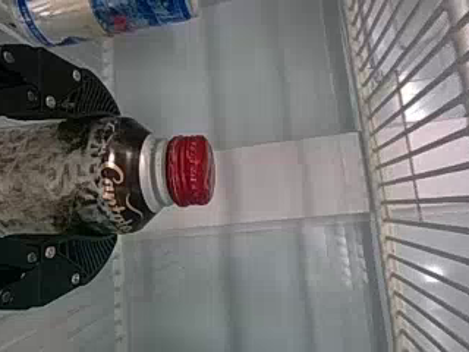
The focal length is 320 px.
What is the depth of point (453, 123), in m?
0.306
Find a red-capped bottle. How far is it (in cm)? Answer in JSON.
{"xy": [82, 176], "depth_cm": 13.1}
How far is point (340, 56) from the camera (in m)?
0.347
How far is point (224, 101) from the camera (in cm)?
36.7
